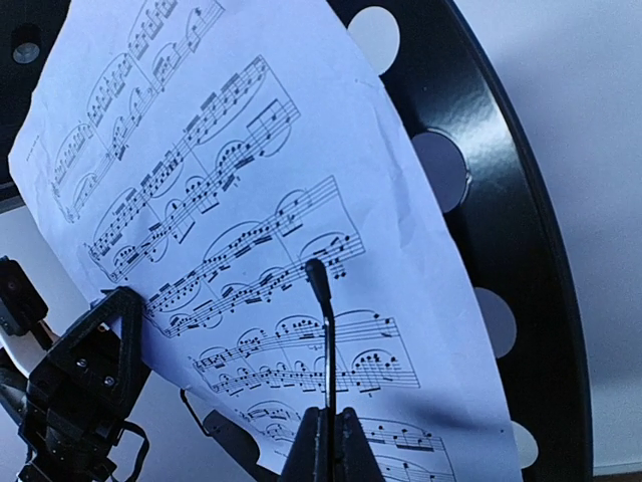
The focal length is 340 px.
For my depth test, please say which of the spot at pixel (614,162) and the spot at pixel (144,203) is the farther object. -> the spot at pixel (614,162)
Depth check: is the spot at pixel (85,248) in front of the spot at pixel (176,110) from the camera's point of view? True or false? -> false
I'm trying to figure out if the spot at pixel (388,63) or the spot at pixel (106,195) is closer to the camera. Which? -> the spot at pixel (388,63)
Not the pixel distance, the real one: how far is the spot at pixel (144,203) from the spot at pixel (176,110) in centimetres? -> around 4.8 centimetres
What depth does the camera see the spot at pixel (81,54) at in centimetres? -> around 10.7 centimetres
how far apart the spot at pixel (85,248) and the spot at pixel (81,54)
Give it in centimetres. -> around 10.4 centimetres
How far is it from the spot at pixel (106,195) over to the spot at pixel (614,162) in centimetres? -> around 49.6 centimetres
